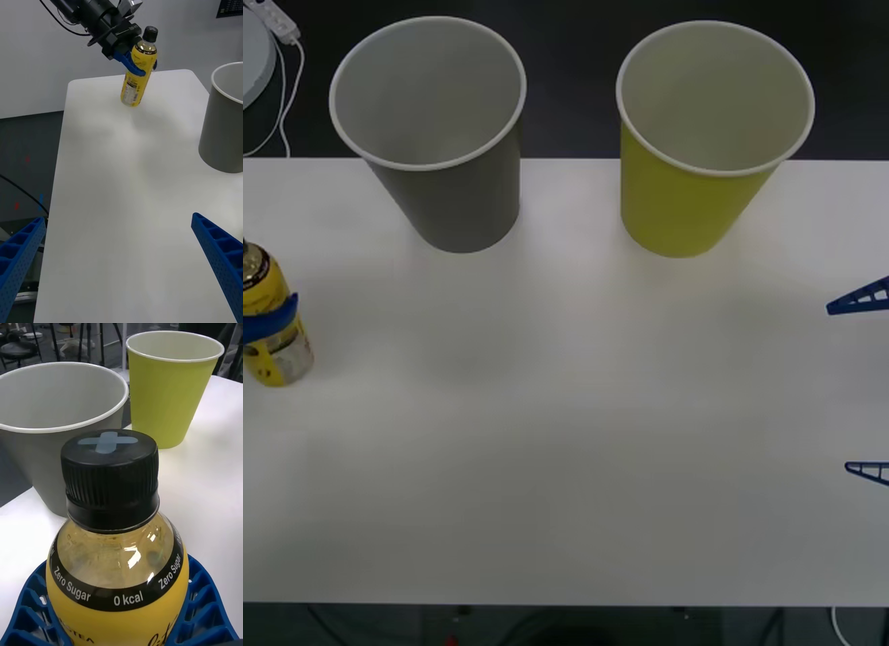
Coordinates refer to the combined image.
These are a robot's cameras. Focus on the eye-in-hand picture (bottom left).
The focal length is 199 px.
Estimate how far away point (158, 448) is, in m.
0.55
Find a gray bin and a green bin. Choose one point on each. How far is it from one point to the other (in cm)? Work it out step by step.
Gray bin: at (50, 424), depth ≈ 40.0 cm
Green bin: at (170, 393), depth ≈ 41.8 cm
Difference in the image plane ≈ 25.7 cm
Depth difference = 41.8 − 40.0 = 1.8 cm
Total distance = √(difference in the image plane² + depth difference²) = √(25.7² + 1.8²) = 25.8 cm
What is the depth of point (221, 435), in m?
0.59
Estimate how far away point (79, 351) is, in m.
2.64
